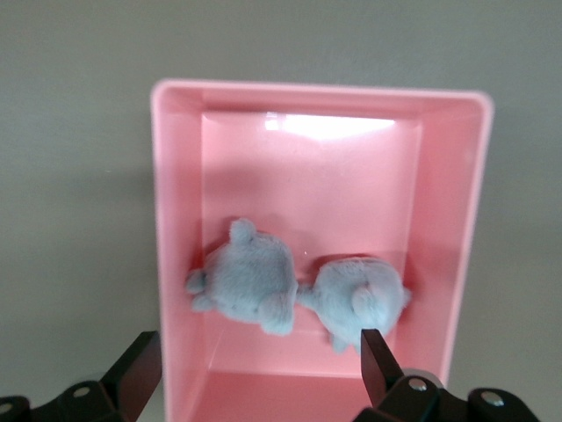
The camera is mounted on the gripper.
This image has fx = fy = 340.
From the camera, how far is the container at (344, 171)?
Answer: 342 millimetres
Would you mind estimating how wide the grey plush toy at (247, 281) is?
Answer: 89 millimetres
Work out how far the grey plush toy at (247, 281) is from the container at (344, 171).
Answer: 144 millimetres
How far does the camera sit from the grey plush toy at (247, 281)?
Answer: 303 millimetres
